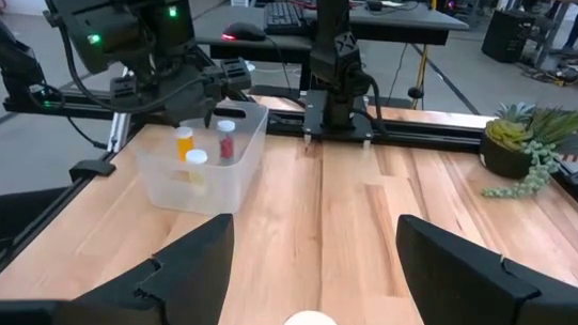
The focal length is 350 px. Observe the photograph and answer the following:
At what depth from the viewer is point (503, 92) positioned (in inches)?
128.28

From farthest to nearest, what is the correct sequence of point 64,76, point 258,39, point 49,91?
point 64,76, point 258,39, point 49,91

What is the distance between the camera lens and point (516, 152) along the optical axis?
0.53 m

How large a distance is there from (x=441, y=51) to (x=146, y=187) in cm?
473.2

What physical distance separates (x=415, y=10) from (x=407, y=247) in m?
1.19

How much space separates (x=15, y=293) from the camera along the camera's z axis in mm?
333

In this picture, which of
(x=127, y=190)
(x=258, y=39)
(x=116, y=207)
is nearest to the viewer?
(x=116, y=207)

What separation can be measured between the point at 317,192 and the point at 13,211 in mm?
700

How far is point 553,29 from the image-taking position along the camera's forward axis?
3.85 meters

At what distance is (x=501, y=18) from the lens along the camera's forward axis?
415.1cm

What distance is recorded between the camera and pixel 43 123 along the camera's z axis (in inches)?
89.23

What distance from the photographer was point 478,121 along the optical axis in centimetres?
72.8

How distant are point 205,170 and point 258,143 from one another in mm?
119

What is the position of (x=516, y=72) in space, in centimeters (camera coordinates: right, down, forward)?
(255.2, -101.2, 383.8)

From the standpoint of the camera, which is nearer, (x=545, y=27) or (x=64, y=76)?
(x=64, y=76)

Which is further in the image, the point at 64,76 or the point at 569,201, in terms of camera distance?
the point at 64,76

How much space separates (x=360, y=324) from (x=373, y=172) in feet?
0.90

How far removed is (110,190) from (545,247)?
584 mm

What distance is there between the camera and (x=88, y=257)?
0.38 m

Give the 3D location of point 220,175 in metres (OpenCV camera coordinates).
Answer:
(-0.083, 0.016, 0.415)

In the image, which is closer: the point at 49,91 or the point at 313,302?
the point at 313,302

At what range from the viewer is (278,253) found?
400mm

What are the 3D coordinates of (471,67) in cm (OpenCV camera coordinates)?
(208.2, -107.8, 391.0)
